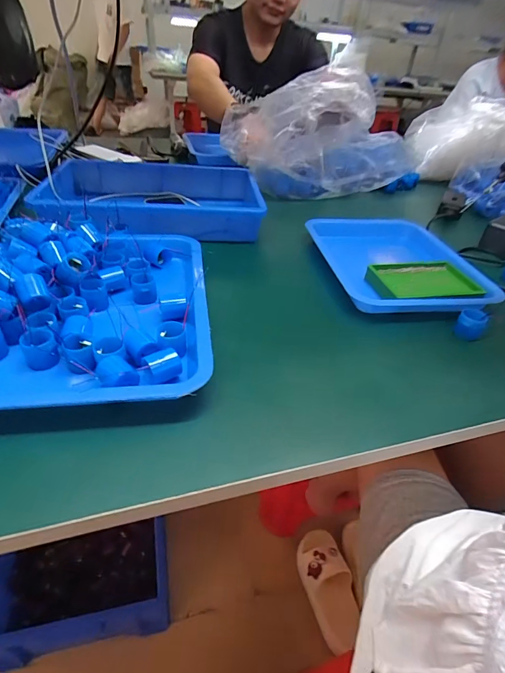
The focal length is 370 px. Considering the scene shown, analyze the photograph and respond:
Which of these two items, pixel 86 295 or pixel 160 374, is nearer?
pixel 160 374

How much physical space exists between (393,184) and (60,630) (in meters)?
1.235

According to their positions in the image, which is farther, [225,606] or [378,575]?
[225,606]

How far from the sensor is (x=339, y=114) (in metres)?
0.887

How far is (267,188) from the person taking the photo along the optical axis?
2.726 ft

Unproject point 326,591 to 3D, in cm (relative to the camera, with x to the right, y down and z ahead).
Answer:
(17.1, 59.0, 86.5)

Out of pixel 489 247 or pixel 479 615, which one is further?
pixel 489 247

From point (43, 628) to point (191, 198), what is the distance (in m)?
0.879

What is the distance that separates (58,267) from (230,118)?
702mm

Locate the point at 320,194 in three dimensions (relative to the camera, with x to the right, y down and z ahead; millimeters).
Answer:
(162, -340, 892)

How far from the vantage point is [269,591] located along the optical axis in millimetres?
891

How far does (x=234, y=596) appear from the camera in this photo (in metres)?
0.883

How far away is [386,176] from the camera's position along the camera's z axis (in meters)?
0.960

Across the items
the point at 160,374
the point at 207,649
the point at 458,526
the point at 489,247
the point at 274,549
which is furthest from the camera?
the point at 274,549

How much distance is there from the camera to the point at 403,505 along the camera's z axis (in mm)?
434

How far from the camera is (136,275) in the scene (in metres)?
0.479

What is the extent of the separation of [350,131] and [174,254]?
682 mm

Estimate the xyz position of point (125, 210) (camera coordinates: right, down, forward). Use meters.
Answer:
(-0.197, -0.195, 0.581)

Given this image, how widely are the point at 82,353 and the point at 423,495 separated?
0.413 meters

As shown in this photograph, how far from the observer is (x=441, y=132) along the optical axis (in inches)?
44.19

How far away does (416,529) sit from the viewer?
0.391m

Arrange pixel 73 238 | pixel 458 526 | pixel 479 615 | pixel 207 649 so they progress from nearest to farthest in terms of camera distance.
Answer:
pixel 479 615 < pixel 458 526 < pixel 73 238 < pixel 207 649

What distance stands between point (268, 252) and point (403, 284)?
0.758 ft
